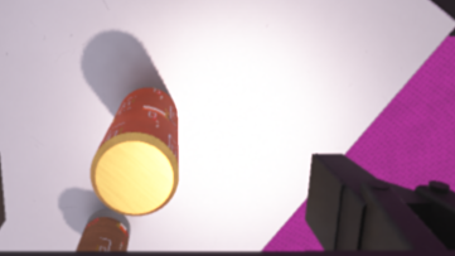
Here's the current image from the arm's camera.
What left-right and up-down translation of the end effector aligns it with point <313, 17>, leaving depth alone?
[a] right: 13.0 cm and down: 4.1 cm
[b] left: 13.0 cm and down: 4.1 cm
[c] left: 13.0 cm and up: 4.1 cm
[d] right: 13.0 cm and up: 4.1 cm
[d]
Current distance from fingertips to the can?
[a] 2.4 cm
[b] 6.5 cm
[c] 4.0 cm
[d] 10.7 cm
[d]
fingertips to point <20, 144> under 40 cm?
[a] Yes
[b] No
[a]
